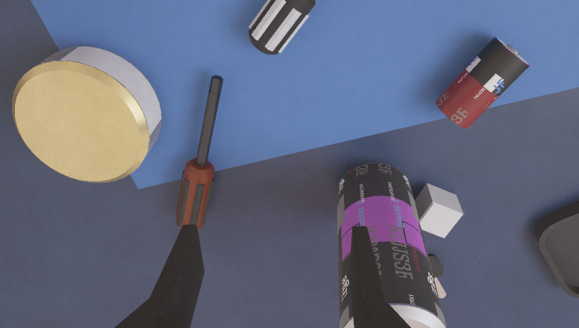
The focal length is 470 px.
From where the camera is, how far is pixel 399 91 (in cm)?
30.2

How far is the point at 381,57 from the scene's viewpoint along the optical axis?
0.291 meters

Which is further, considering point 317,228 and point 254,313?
point 254,313

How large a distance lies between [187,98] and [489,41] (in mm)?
193

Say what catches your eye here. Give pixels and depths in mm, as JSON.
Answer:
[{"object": "block", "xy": [437, 210], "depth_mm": 319}, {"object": "screwdriver", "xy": [281, 17], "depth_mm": 260}, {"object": "battery", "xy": [481, 83], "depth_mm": 269}, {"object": "can", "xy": [393, 246], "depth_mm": 254}]

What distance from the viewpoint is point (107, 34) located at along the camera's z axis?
0.972 ft

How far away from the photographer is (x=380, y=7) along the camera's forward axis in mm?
275

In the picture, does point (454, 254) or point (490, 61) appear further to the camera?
point (454, 254)

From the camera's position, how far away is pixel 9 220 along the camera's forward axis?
385 mm

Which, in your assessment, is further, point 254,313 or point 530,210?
point 254,313

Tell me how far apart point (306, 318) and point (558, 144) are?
0.249 meters

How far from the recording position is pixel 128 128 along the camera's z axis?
290 millimetres

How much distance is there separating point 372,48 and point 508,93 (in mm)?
92

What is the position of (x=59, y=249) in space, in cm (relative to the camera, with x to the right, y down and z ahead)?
(-19.2, 7.2, 39.9)

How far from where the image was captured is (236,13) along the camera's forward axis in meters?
0.283

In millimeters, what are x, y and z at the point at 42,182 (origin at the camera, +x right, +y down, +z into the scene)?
(-188, 14, 362)

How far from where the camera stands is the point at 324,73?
0.299m

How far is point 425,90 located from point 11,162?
302 mm
